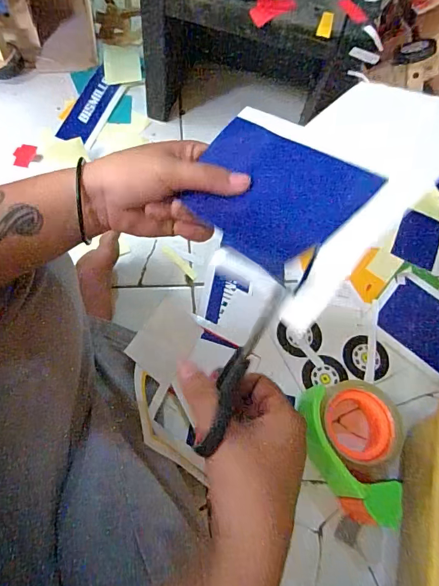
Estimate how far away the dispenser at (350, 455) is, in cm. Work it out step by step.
Endpoints: (345, 381), (379, 526)
True span ≈ 16.3 cm
Span in pixels = √((379 − 345)² + (526 − 381)²) = 149 px
Focal length ≈ 400 px
Depth = focal length × true span / span in pixels = 400 × 16.3 / 149 = 43.8 cm
